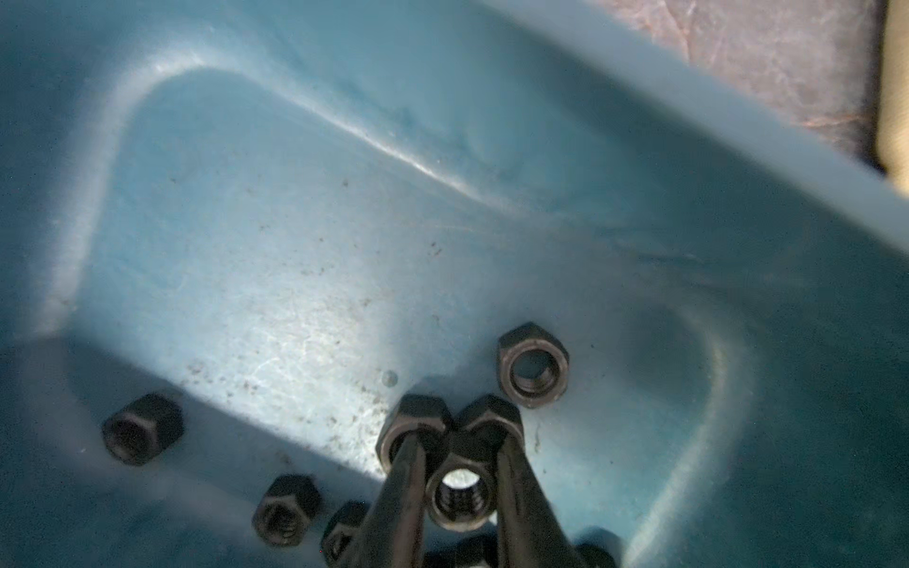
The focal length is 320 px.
Operator: If the black nut at x=289, y=505 and the neighbour nut at x=459, y=493 were packed into a tray keeping their left-to-right order from the photo, which end would the neighbour nut at x=459, y=493 go in, left or right?
Robot: right
Operator: After turning the image 90 degrees clockwise, is the black nut at x=289, y=505 below or above the neighbour nut at x=459, y=493?
Robot: above
